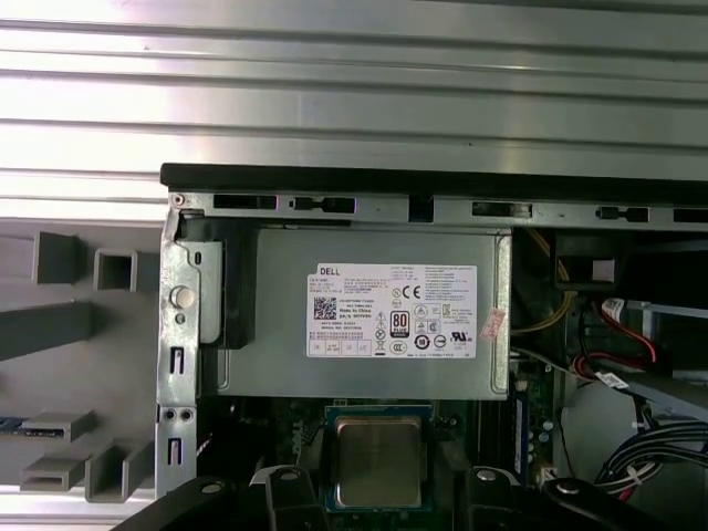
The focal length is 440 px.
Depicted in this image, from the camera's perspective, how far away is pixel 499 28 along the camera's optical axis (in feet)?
1.19

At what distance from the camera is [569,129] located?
363mm

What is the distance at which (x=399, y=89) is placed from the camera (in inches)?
14.15

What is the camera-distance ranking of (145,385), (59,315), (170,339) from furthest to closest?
(145,385) > (59,315) > (170,339)

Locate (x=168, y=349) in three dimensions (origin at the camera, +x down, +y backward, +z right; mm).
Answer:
(33, -183, -78)

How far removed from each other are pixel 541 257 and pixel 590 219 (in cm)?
16.9

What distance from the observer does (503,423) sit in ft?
1.10

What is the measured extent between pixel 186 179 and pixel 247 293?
5.4 centimetres

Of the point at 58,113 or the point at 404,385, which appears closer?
the point at 404,385

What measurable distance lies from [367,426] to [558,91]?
33.9cm

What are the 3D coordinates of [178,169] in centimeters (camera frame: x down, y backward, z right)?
(-4.2, -18.2, -7.3)

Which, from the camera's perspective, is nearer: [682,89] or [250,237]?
[250,237]

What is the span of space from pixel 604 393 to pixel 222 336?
0.32m

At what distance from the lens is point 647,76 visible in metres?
0.36

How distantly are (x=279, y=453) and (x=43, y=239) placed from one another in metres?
0.23

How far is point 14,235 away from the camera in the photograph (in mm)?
314

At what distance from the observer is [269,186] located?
7.27 inches

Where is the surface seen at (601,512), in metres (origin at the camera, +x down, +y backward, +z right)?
(0.052, -0.093, 0.053)

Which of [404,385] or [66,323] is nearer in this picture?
[404,385]

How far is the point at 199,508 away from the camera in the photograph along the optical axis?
92 mm

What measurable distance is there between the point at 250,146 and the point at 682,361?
1.179 feet

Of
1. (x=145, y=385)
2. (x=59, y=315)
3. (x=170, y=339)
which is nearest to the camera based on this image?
(x=170, y=339)

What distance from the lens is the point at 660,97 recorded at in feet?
1.20
